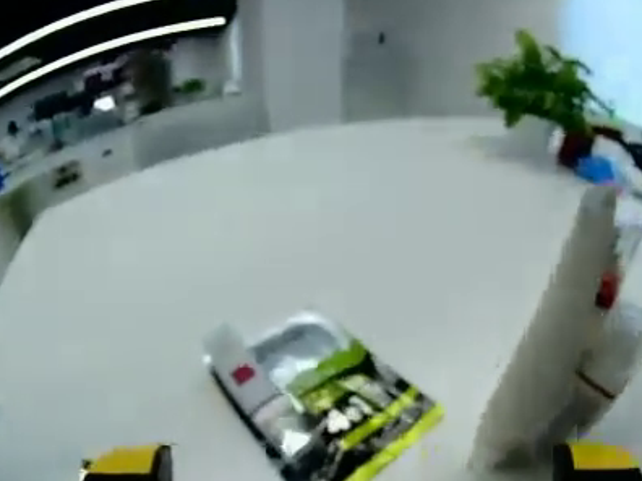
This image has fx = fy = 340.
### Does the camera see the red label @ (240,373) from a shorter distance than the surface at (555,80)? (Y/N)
Y

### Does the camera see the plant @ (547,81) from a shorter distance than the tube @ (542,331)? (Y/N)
N

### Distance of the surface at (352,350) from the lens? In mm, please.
The camera is 268 mm from the surface at (352,350).

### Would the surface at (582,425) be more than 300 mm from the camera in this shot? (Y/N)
N

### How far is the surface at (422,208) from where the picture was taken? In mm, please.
The camera is 514 mm from the surface at (422,208).

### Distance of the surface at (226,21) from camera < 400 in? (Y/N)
Y

